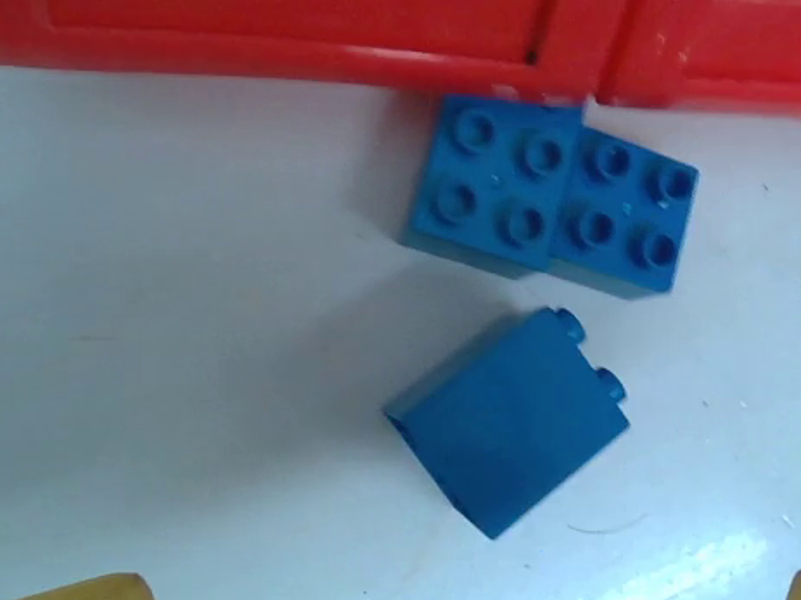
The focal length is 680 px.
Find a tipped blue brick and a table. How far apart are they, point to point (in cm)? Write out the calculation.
Tipped blue brick: at (506, 429), depth ~ 13.7 cm
Table: at (111, 374), depth ~ 14.9 cm
Gap across the image ~ 8.7 cm
Depth gap = 14.9 - 13.7 = 1.2 cm
Total distance = sqrt(gap across the image**2 + depth gap**2) = sqrt(8.7**2 + 1.2**2) = 8.8 cm
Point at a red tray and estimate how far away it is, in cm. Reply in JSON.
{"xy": [284, 11], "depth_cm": 12.1}
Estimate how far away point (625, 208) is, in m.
0.157
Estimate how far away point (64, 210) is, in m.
0.148
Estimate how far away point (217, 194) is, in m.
0.155
